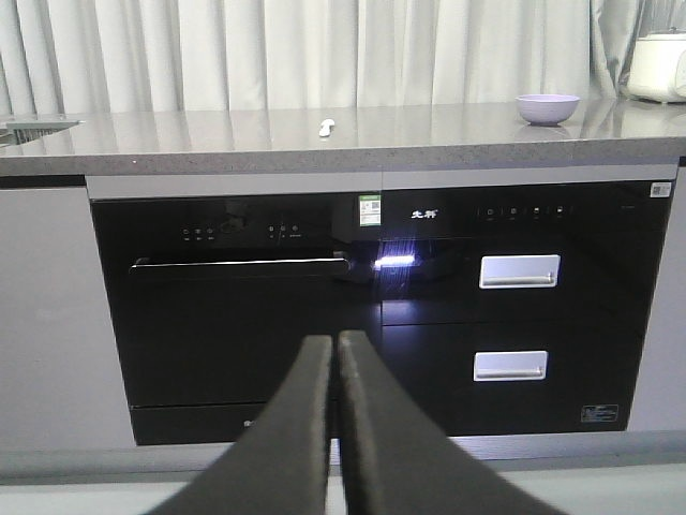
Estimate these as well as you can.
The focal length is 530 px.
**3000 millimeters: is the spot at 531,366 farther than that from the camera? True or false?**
false

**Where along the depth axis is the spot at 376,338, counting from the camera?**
around 1198 millimeters

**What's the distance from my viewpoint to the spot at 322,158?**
around 1040 millimeters

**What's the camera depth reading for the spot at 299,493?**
around 63 millimeters

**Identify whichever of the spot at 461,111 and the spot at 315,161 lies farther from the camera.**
the spot at 461,111

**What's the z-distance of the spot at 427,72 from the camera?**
around 1606 millimeters

